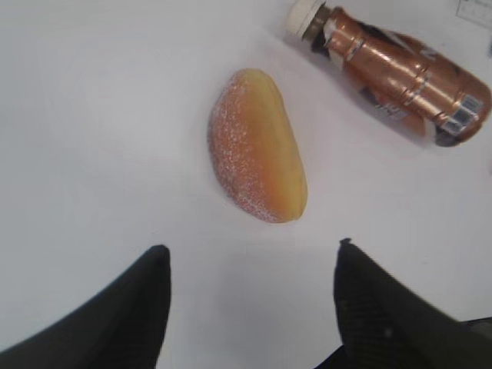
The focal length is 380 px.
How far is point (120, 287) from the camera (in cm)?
9.1
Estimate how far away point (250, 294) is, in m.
0.311
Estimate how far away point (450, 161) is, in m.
0.330
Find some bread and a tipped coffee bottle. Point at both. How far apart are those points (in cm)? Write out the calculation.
Bread: pixel (257, 145), depth ≈ 25.0 cm
Tipped coffee bottle: pixel (400, 71), depth ≈ 27.3 cm
Gap across the image ≈ 11.6 cm
Depth gap = 27.3 − 25.0 = 2.3 cm
Straight-line distance = √(gap across the image² + depth gap²) = √(11.6² + 2.3²) = 11.8 cm
